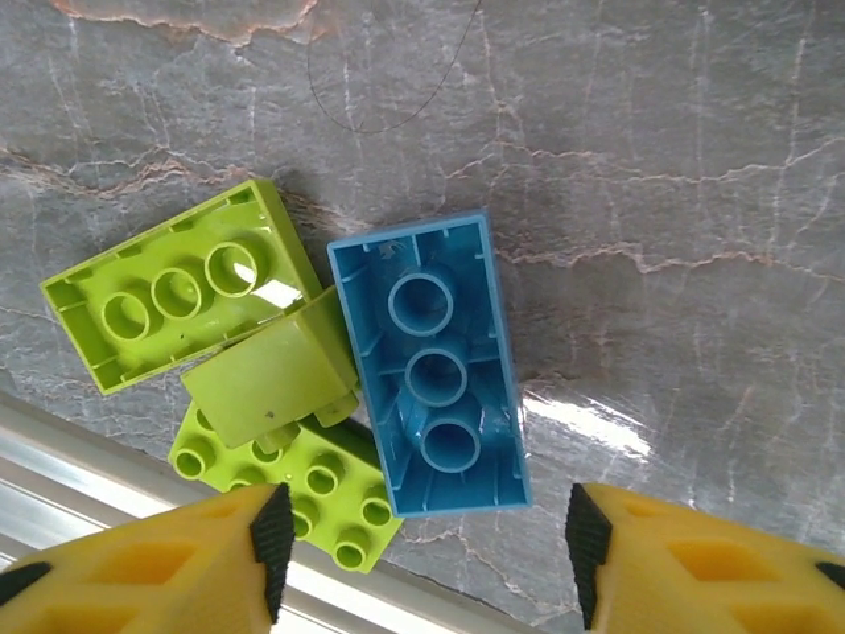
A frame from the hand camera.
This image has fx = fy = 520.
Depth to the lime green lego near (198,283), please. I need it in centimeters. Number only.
12.0
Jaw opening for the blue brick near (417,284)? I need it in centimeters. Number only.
3.1
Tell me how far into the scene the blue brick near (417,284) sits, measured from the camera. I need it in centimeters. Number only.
10.9
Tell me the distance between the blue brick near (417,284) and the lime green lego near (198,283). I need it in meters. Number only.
0.053
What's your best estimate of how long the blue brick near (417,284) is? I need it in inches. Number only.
2.5
